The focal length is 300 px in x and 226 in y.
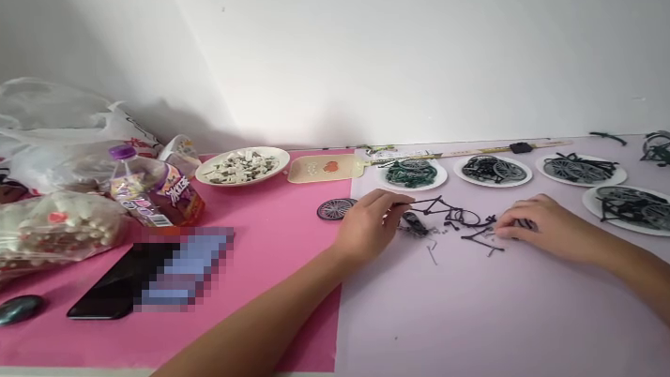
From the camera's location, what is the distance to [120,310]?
0.42m

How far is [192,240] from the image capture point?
493mm

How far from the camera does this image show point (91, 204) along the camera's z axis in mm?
531

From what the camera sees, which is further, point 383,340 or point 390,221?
point 390,221

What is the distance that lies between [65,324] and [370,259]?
403 millimetres

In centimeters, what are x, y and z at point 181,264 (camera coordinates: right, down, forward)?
(-22.5, 14.8, 46.7)

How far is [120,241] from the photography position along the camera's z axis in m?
0.53

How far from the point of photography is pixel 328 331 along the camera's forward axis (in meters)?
0.35

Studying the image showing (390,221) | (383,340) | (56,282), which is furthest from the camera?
(56,282)

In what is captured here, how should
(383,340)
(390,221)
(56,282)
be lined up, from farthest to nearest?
1. (56,282)
2. (390,221)
3. (383,340)

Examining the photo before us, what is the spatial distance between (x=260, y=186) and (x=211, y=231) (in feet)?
0.59

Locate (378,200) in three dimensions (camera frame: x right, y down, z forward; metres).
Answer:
(0.058, 0.020, 0.383)

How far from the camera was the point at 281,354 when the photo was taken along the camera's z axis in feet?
1.04

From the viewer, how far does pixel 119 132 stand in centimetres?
69.9

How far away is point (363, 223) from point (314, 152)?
0.45 m

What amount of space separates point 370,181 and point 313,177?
136 millimetres

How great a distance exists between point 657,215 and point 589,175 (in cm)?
13.9

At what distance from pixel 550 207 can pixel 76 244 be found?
2.306 feet

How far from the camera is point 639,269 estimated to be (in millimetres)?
287

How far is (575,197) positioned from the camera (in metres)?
0.48

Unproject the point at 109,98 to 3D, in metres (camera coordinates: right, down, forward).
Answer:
(-0.558, -0.301, 0.772)
